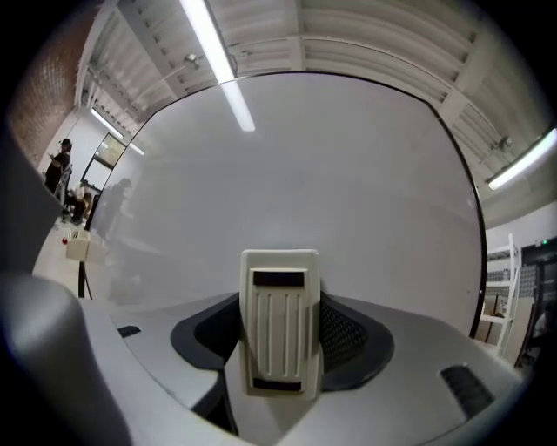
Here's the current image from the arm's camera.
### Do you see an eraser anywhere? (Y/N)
Y

